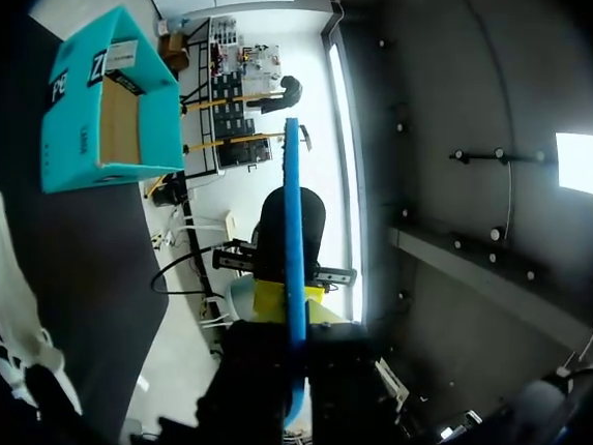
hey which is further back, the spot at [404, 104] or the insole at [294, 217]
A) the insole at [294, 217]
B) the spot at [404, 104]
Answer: B) the spot at [404, 104]
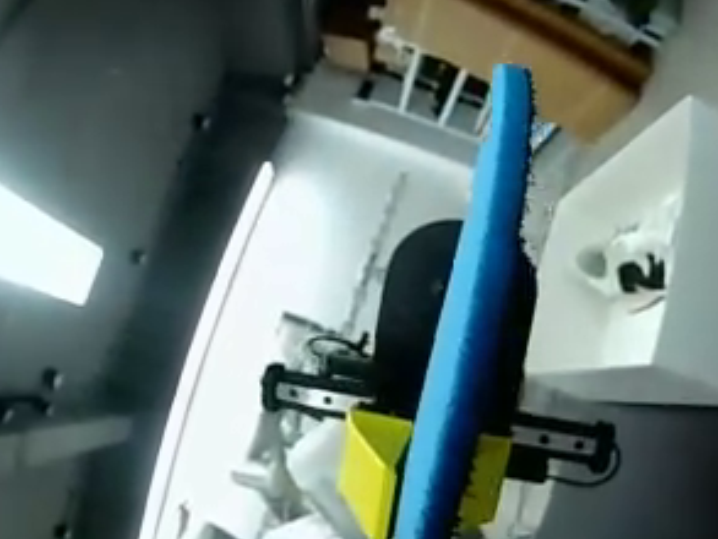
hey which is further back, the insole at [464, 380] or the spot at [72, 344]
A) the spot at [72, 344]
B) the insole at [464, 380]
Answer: A) the spot at [72, 344]
